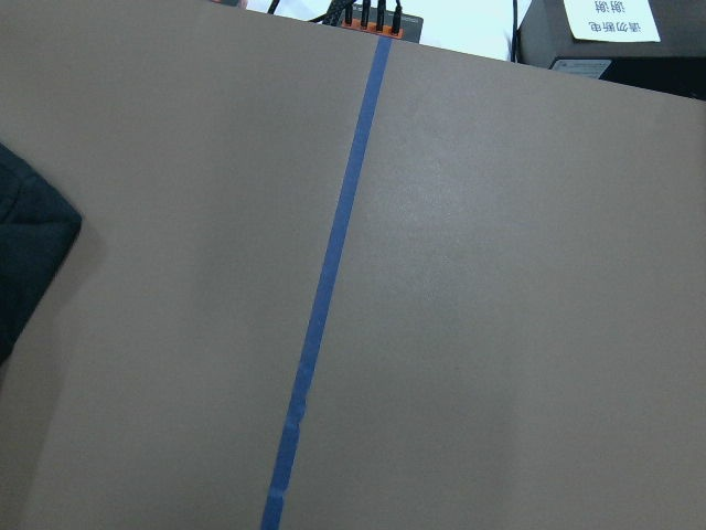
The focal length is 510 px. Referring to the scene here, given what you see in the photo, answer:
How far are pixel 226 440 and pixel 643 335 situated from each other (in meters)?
0.266

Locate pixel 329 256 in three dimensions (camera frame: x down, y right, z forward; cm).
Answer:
(-0.4, -1.6, 33.0)

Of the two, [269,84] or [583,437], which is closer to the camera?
[583,437]

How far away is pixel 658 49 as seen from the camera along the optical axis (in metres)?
0.440

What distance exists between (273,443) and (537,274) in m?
0.197

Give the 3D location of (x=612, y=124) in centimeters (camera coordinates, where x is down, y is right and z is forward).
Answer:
(-10.2, 19.0, 37.4)

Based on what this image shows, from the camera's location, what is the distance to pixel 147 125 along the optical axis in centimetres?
35.2

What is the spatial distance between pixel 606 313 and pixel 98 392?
316 mm

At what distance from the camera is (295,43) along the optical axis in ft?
1.248

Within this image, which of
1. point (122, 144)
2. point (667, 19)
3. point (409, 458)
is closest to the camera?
point (409, 458)

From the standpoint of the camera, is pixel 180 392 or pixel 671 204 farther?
pixel 671 204

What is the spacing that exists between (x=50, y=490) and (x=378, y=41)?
362mm

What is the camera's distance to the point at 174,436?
292 mm

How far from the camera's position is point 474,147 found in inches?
14.24

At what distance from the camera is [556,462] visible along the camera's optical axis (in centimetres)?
29.9

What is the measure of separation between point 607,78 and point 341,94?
25.7 cm

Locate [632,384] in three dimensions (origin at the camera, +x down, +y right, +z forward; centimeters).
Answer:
(7.5, 17.3, 31.6)

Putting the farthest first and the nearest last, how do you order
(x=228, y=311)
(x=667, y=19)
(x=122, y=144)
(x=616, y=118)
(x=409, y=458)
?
1. (x=667, y=19)
2. (x=616, y=118)
3. (x=122, y=144)
4. (x=228, y=311)
5. (x=409, y=458)

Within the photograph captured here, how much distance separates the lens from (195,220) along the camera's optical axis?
33.3 cm

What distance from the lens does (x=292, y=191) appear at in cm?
34.3

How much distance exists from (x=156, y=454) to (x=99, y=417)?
0.129 feet

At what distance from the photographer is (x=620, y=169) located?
363 millimetres

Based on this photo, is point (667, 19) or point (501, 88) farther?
point (667, 19)
